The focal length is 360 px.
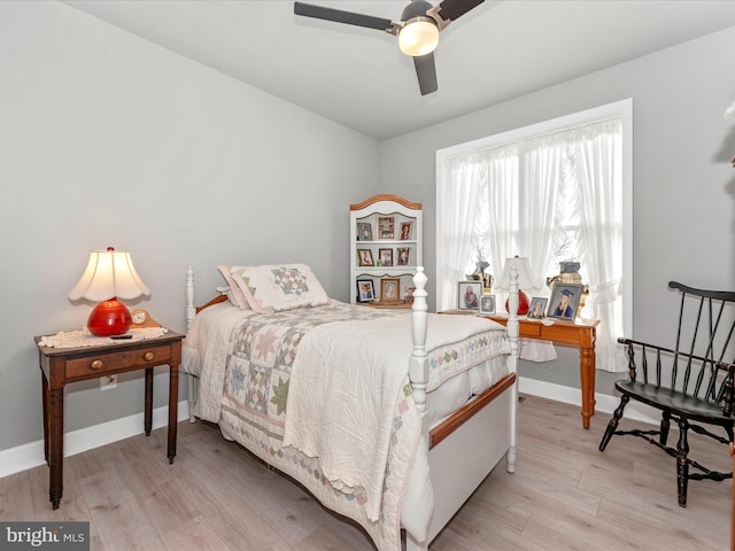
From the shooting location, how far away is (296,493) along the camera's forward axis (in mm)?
1876

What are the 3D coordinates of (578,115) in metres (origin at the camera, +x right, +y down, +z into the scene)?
(1.74, -1.33, 2.97)

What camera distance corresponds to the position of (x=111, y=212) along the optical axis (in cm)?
238

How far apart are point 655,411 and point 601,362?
18.3 inches

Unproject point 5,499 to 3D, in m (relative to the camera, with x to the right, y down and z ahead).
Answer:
(-1.81, 1.12, 1.79)

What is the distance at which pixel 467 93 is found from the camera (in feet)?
10.6

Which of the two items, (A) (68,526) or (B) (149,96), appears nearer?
(A) (68,526)

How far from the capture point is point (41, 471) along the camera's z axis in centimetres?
205

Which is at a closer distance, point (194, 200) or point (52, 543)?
point (52, 543)

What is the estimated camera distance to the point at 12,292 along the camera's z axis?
204 cm

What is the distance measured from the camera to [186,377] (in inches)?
109

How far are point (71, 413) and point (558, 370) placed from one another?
3.67 meters

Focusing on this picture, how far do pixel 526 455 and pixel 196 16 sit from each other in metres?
3.46

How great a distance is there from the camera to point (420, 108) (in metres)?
3.55

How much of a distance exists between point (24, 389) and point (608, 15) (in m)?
4.19

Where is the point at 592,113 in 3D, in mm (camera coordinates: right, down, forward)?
(1816, -1315, 2904)

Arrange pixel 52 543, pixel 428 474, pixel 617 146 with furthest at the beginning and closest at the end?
pixel 617 146 → pixel 52 543 → pixel 428 474

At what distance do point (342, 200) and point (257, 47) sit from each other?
171cm

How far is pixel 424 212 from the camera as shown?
13.4 feet

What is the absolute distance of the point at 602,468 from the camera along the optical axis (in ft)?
6.86

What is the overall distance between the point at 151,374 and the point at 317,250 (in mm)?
1861

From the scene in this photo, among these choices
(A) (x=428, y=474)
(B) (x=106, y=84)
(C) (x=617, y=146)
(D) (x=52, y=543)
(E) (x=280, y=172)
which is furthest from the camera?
(E) (x=280, y=172)

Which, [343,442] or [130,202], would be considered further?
[130,202]
